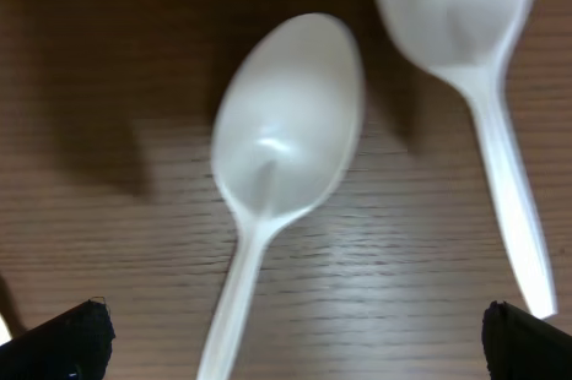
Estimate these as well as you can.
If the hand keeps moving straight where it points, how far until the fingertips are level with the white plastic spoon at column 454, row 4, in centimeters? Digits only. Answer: 4.0
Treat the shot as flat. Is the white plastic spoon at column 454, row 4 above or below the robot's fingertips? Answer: above
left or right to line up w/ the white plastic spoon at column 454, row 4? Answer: right
